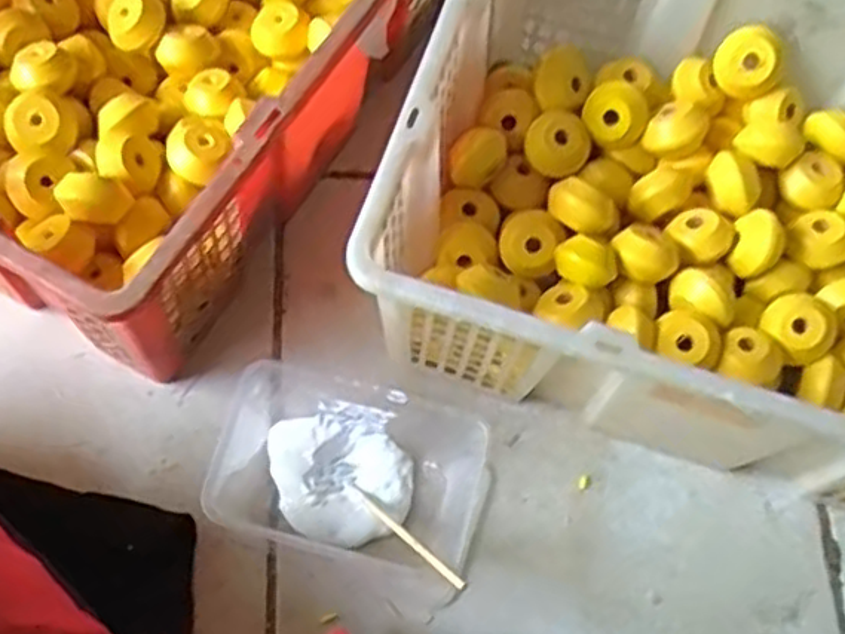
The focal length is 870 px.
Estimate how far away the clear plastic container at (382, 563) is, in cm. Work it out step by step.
Opposite edges: (217, 440), (479, 526)
True size ≈ 18.8 cm
Size in pixels = √((479 - 217)² + (526 - 440)²) = 276 px
Distance = focal length · true size / size in pixels = 870 · 18.8 / 276 = 59.3 cm
